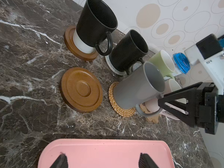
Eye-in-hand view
<question>How much space is there between your fingertips and the rattan coaster located at (x=116, y=105)? Round it. Say it as you would aloud.</question>
<answer>Twenty-six centimetres.</answer>
